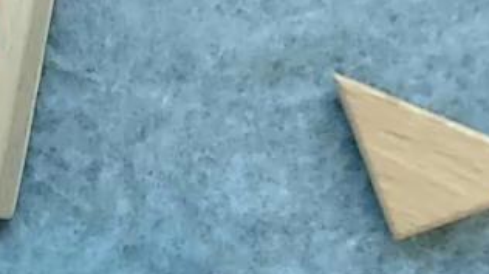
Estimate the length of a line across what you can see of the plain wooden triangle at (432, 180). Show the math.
Physical span ≈ 2.2 cm
Edges: (411, 235), (457, 122)
Span in pixels = √((457 − 411)² + (235 − 122)²) = 122 px
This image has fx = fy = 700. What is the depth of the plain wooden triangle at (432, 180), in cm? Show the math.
Depth = focal length × physical span / span in pixels = 700 × 2.2 / 122 = 12.6 cm
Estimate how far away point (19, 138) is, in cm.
14.9
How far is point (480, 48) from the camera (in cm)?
13.7
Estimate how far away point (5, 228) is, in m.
0.150
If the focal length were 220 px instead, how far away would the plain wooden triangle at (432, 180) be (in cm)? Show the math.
Depth = focal length × physical span / span in pixels = 220 × 2.2 / 122 = 4.0 cm
